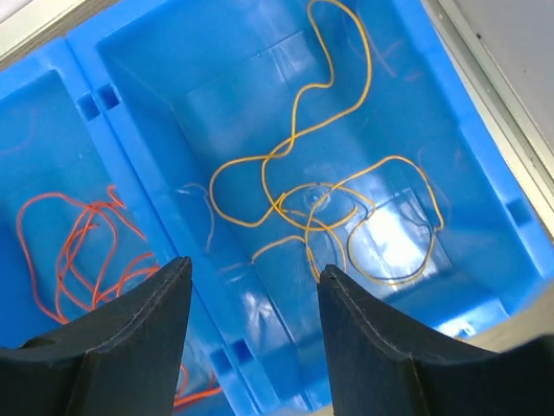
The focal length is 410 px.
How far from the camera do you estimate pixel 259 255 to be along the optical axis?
0.957ft

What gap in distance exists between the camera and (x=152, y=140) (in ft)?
0.67

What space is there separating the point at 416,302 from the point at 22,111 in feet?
0.87

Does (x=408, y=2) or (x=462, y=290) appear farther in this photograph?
(x=462, y=290)

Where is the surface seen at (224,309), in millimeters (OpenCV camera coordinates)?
(-25, 47, 188)

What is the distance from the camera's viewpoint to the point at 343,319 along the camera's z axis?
10.4 cm

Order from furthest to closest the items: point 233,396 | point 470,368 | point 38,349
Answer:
point 233,396 > point 38,349 > point 470,368

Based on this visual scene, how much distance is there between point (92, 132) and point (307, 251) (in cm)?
16.3

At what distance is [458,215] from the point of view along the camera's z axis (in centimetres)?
23.5

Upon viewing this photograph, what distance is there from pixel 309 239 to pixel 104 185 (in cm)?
15.6

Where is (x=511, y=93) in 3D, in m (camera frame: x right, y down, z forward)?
(0.171, -0.083, 0.305)

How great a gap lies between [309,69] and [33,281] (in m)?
0.26

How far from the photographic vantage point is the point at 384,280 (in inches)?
11.48

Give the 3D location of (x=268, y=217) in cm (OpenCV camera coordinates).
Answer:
(-0.7, 0.7, 29.3)

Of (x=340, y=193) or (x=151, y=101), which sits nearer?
(x=151, y=101)

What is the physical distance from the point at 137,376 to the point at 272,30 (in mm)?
238

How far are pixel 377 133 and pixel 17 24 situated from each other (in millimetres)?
286

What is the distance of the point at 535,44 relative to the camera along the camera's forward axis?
27.0 cm

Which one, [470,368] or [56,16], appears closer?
[470,368]

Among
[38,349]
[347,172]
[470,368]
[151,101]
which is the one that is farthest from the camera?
[347,172]

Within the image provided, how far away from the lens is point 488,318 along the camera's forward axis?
23.7 centimetres

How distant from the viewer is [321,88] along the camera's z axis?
293 millimetres

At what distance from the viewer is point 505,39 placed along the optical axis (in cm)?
29.1
